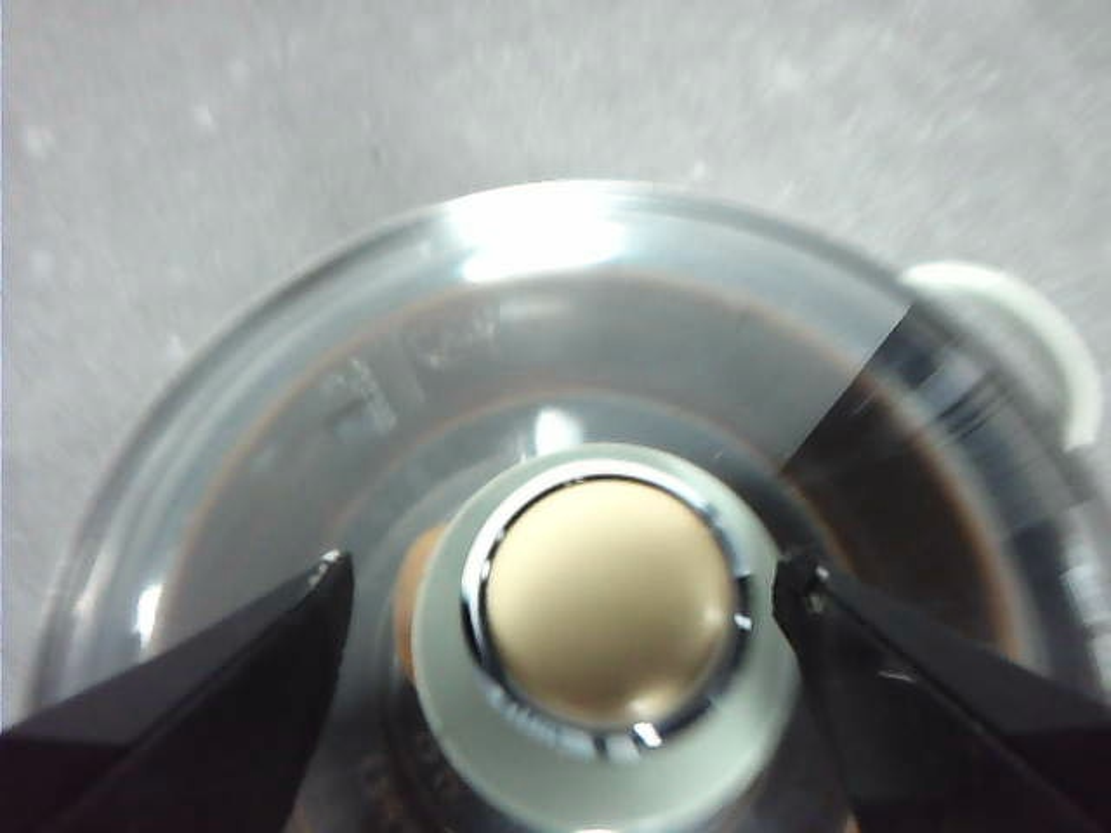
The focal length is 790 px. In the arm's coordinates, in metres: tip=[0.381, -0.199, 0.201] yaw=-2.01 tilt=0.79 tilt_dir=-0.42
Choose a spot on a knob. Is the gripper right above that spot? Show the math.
Knob: pixel (610, 609)
Going straight down, the gripper lands at: (568, 576)
Offset right in the image ≈ 0.007 m
Offset up in the image ≈ -0.006 m
Image right, in the arm's axes = (cos(yaw), sin(yaw)) = (cos(-2.01), sin(-2.01)) = (-0.425, -0.905)
Image up, in the arm's axes = (-sin(yaw), cos(yaw)) = (0.905, -0.425)
Move = offset right · image right + offset up · image up = 0.007 · (-0.425, -0.905) + (-0.006) · (0.905, -0.425) = (-0.008, -0.004) m
Target = tip + move = (0.381, -0.199) + (-0.008, -0.004) = (0.373, -0.203) m
Length of the move = √((-0.008)² + (-0.004)²) = 0.009 m
Lined up (within 0.02 m)? 0.009 < 0.02, so yes
